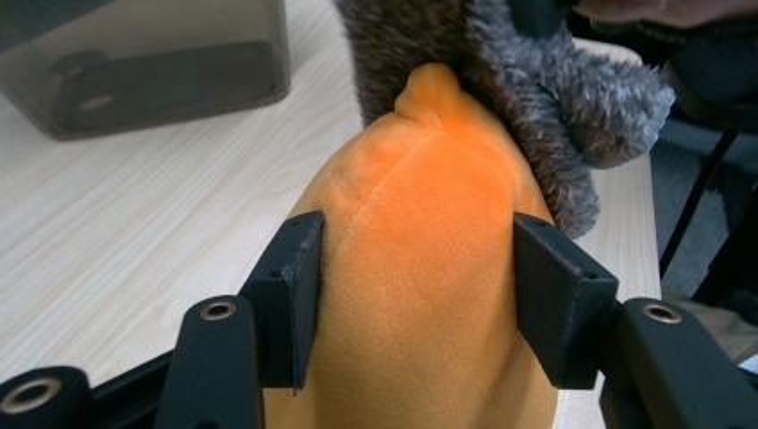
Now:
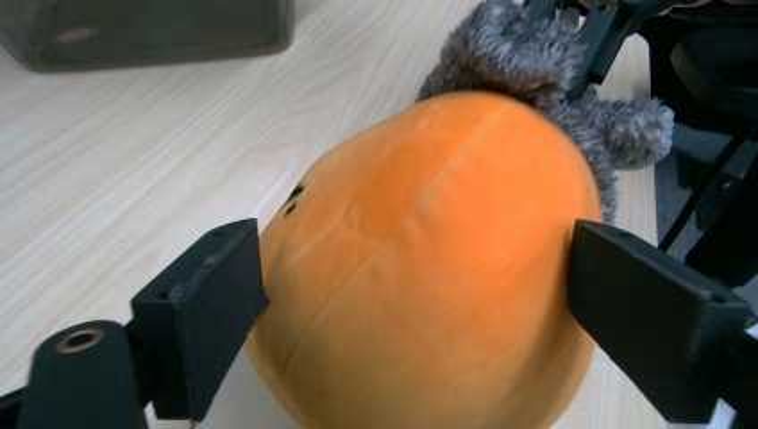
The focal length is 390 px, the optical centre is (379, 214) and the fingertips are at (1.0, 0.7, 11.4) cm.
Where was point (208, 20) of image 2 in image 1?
[210, 79]
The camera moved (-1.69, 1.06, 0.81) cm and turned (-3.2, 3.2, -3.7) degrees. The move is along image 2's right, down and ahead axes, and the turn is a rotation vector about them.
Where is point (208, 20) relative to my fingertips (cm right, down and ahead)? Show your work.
Match in image 1: (210, 79)
Lens distortion: small
Without the rotation = (210, 79) rotated by (3.2, -3.2, 3.7) degrees = (190, 38)
Disparity in x = 190 − 208 = -18 px
Pixels from centre = 190 − 379 = -189 px
Depth = (focal length × move right − pixels from centre × move ahead) ÷ disparity = (390 × (-1.69) − (-189) × 0.81) ÷ (-18) = (-659.1 − (-153.09)) ÷ (-18) = -506.01 ÷ (-18) = 28.1 cm
Right of the camera ≈ -12.5 cm
Down from the camera ≈ -14.2 cm
Offset = (right, down, depth) − fingertips = (-12.5, -14.2, 28.1) − (1.0, 0.7, 11.4) = (-13.5, -14.9, 16.7) cm
Is that point where the fingertips would close? no
